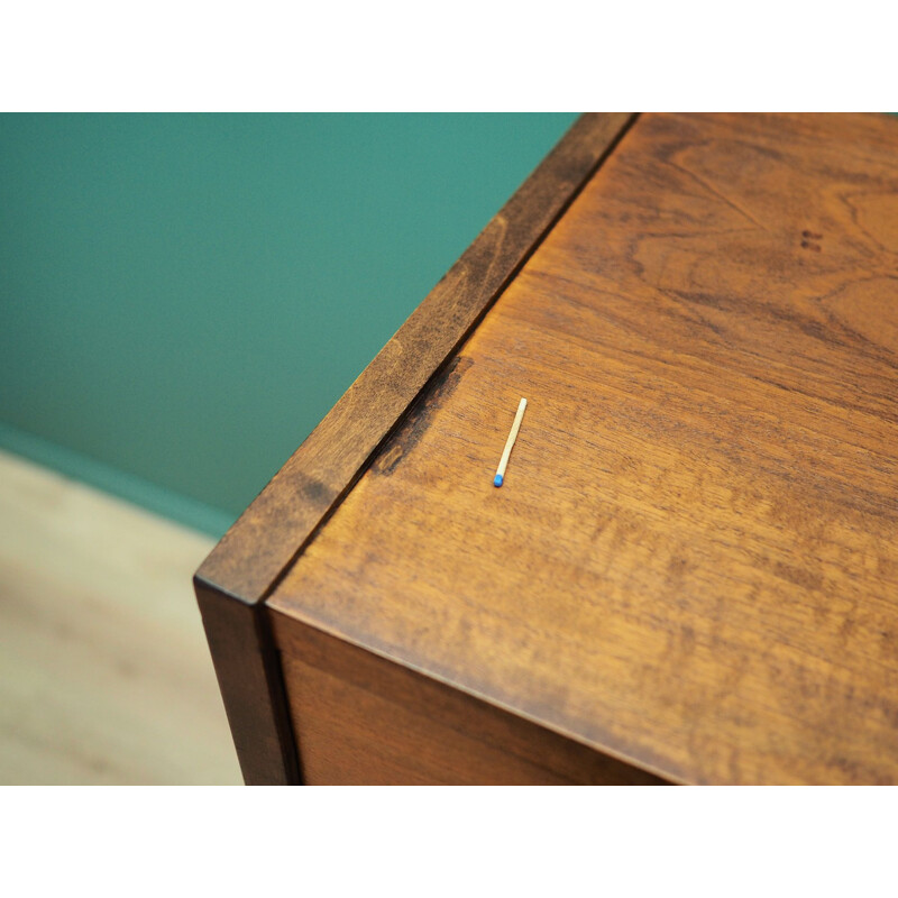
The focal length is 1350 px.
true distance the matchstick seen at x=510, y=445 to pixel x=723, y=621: 12 cm
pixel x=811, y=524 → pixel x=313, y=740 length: 24 cm
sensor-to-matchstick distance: 59 cm
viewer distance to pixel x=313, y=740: 61 cm
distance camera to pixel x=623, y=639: 53 cm
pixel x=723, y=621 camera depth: 54 cm
